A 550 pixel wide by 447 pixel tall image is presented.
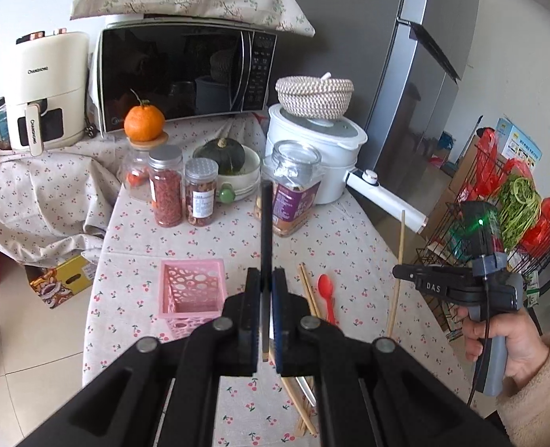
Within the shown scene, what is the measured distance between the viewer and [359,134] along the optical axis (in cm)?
50.4

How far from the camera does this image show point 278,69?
2.489 feet

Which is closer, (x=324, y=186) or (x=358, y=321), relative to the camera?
(x=358, y=321)

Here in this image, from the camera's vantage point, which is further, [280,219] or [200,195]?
[280,219]

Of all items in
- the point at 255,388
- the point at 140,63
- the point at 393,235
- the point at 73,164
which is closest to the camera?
the point at 255,388

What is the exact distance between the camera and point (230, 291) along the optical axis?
367mm

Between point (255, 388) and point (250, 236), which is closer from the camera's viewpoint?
point (255, 388)

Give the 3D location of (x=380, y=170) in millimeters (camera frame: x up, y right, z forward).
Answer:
(162, 327, 693)

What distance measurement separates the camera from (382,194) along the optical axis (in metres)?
0.482

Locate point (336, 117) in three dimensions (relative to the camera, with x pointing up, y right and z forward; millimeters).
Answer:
(228, 134, 480)

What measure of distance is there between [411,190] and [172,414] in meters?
1.456

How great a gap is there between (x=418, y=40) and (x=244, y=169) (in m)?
0.558

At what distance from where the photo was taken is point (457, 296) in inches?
6.70

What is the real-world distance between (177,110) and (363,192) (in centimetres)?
47.7

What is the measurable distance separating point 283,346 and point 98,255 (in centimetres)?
66.4

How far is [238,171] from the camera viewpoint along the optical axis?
50.8 centimetres

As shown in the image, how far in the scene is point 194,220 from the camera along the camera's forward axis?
44.2 cm

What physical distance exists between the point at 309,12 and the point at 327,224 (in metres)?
0.692

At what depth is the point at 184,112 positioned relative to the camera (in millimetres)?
531

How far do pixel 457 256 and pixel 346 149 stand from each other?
0.417 m

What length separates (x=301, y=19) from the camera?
1.507 feet

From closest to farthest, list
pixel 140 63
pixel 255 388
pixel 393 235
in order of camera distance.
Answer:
pixel 255 388 → pixel 140 63 → pixel 393 235

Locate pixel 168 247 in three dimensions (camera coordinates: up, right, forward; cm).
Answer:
(-4.4, -18.6, 39.9)
